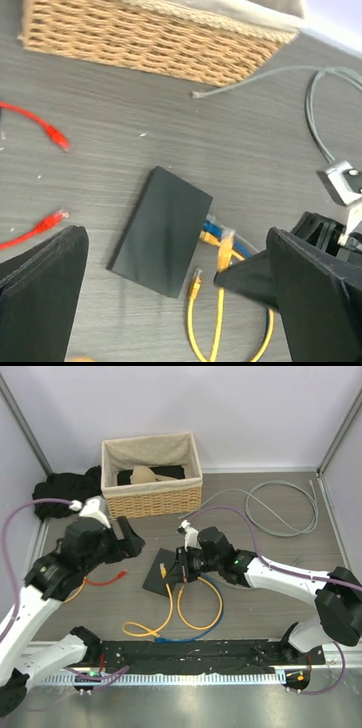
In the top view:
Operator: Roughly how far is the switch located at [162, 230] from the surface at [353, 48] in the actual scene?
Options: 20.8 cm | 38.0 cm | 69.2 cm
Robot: 69.2 cm
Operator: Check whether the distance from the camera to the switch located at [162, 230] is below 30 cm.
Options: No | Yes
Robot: No
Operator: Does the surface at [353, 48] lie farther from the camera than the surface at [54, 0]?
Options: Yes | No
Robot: Yes
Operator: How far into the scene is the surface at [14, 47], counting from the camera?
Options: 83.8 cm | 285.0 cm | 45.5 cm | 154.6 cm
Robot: 45.5 cm
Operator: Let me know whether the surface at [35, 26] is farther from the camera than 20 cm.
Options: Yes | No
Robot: Yes
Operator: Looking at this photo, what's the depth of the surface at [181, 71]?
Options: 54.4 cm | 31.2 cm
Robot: 54.4 cm
